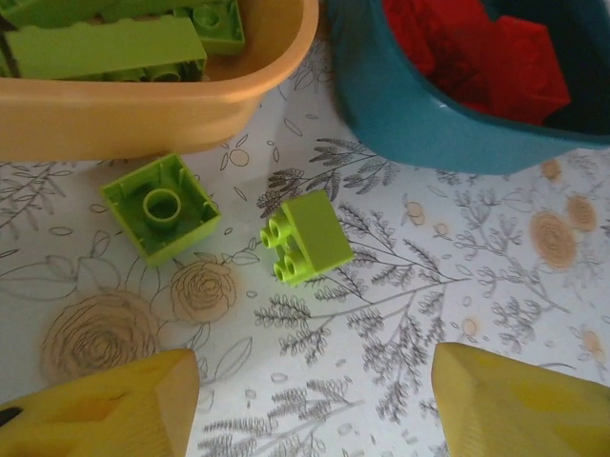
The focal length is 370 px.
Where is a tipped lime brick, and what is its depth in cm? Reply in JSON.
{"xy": [307, 238], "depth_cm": 14.5}
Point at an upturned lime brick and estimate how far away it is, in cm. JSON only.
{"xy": [160, 207], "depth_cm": 14.5}
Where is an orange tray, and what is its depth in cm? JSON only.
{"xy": [143, 119], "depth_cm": 11.7}
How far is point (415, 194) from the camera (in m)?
0.211
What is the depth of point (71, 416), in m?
0.069
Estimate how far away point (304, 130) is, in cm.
19.6
